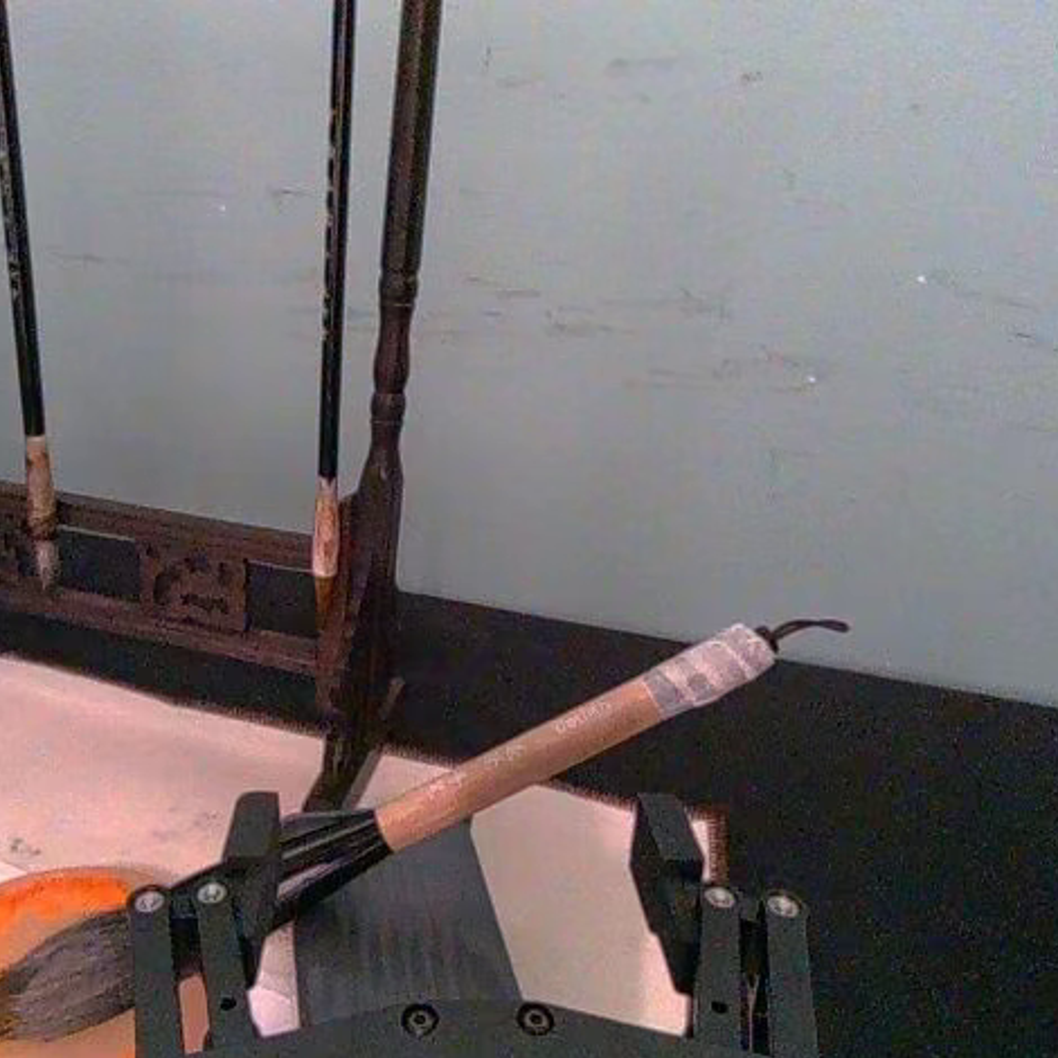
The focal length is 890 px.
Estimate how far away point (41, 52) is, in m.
0.47
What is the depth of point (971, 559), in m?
0.45
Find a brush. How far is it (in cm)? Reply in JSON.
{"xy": [70, 980], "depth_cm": 25.0}
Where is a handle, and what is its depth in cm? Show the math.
Location: (725, 662)
Edges: (383, 837), (766, 641)
Apparent span = sqrt((766 - 383)^2 + (837 - 641)^2) = 430 px
Real span ≈ 11.5 cm
Depth = focal length * real span / apparent span = 890 * 11.5 / 430 = 23.8 cm
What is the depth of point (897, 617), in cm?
47.1
